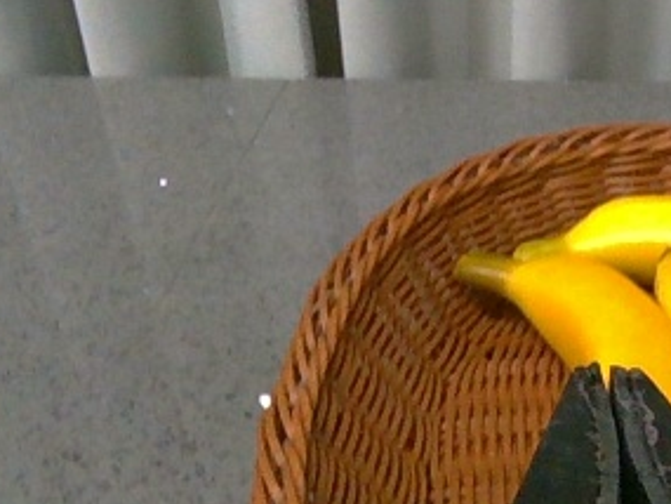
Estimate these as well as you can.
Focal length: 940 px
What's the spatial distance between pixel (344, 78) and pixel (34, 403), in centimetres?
Approximately 31.6cm

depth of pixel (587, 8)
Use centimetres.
Approximately 59.7cm

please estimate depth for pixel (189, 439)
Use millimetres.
Approximately 366mm

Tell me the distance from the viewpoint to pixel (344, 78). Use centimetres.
Approximately 62.7cm

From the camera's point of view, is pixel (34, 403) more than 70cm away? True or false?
False

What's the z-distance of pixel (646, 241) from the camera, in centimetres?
Approximately 36.6cm

